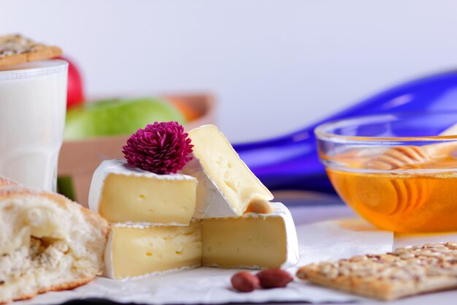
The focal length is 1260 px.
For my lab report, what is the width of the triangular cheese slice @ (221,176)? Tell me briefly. 0.03 m or so.
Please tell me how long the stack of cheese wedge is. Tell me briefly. 0.11 m end to end.
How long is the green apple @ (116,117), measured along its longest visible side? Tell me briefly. Around 0.08 m, longest side.
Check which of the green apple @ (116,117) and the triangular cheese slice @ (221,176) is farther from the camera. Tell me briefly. The more distant is the green apple.
